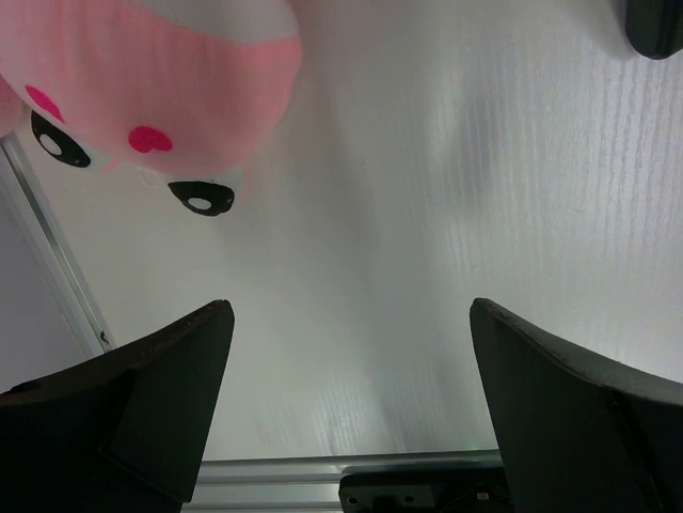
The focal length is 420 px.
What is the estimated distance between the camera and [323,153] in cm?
20.6

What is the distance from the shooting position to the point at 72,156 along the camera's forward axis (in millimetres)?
179

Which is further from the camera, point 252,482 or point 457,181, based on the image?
point 252,482

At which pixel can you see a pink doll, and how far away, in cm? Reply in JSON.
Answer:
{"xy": [139, 86], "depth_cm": 13.0}

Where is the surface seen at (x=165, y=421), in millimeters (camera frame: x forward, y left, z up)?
(98, 43, -39)

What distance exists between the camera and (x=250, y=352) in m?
0.263

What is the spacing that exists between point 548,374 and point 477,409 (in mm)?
190

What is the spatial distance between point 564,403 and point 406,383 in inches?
7.21

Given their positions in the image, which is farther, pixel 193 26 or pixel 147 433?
pixel 193 26

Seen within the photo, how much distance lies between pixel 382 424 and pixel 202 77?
0.762 feet

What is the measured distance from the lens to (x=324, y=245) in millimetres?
226

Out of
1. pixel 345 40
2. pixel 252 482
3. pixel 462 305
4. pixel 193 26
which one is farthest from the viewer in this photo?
pixel 252 482

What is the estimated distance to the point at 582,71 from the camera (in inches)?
7.00

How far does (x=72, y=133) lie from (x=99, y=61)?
1.54 inches

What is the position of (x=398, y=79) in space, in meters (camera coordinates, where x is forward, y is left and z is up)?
(0.188, -0.023, 0.080)

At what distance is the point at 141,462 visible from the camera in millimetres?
87

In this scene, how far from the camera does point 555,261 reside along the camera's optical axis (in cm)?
21.5

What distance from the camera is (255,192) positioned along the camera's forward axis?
21.8cm
